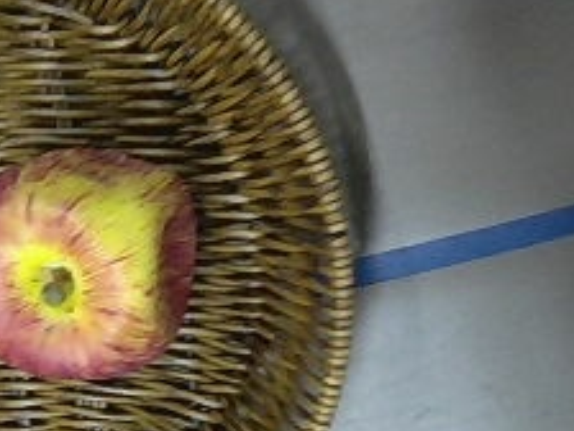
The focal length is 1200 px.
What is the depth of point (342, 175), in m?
0.395
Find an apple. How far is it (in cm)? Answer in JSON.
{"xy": [78, 242], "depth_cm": 33.0}
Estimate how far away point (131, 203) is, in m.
0.335
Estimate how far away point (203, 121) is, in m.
0.388
